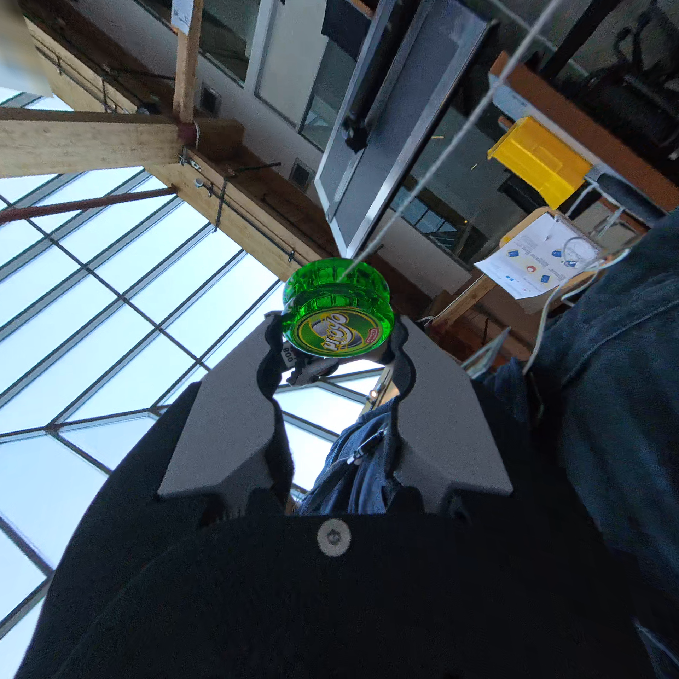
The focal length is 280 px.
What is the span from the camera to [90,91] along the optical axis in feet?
15.115

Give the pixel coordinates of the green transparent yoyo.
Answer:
(336,316)

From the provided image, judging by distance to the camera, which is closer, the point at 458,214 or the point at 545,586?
the point at 545,586

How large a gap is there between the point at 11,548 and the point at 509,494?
4.852m

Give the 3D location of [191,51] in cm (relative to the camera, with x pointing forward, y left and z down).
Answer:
(364.3, 189.7, -368.3)

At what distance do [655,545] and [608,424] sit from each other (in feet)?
0.177

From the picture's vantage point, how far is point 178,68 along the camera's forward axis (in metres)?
3.785

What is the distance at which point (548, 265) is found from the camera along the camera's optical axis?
1.162 meters

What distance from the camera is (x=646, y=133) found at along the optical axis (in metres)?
1.394

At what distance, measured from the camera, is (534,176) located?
89.2cm

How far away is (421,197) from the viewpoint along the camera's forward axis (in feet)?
15.073

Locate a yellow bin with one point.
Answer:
(536, 161)

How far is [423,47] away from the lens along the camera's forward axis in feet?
1.044

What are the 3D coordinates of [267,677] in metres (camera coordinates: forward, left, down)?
(0.037, 0.009, 0.044)

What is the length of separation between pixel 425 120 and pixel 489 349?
0.871 feet

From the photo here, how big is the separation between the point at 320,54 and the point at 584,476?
582.6cm

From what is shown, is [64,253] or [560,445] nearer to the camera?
[560,445]

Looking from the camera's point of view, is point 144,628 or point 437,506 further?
point 437,506

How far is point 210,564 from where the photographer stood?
4.7cm
